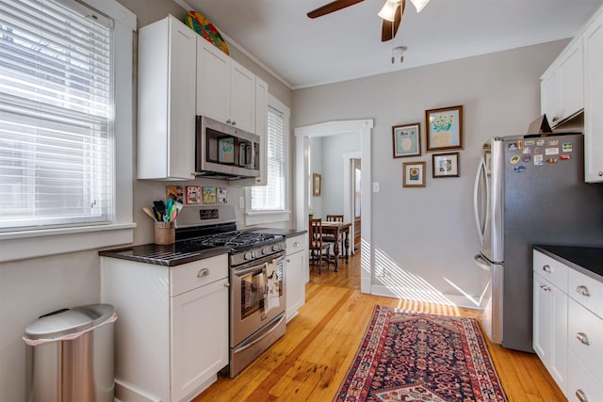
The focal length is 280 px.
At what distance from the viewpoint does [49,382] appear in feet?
4.30

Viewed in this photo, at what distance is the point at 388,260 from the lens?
11.5 feet

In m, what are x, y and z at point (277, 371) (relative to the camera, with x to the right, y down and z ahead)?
(-0.17, 1.18, 1.98)

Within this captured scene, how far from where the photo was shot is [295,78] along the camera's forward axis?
3.79 metres

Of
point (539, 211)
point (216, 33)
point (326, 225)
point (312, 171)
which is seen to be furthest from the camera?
point (312, 171)

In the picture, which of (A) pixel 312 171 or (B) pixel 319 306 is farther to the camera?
(A) pixel 312 171

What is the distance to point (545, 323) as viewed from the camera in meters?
1.91

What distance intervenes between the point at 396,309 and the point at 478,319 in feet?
2.52

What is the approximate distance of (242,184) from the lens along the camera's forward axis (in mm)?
2760

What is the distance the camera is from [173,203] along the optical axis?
6.73 ft

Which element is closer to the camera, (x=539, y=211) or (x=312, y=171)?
(x=539, y=211)

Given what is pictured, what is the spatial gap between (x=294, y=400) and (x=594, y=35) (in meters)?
2.99

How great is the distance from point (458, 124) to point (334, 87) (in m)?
1.62

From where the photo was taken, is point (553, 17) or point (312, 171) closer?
point (553, 17)

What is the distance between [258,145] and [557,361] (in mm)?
2599

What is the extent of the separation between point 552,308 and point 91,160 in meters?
3.02

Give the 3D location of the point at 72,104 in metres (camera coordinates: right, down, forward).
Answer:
(-1.30, -0.55, 1.62)

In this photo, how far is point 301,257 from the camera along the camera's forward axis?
2836 mm

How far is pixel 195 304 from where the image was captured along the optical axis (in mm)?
1624

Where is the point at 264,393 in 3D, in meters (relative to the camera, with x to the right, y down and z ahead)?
(-0.23, 1.18, 1.75)

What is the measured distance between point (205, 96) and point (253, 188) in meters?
1.29

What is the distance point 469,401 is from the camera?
168 cm

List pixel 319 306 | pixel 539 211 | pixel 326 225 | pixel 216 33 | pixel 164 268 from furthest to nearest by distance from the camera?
pixel 326 225 → pixel 319 306 → pixel 216 33 → pixel 539 211 → pixel 164 268
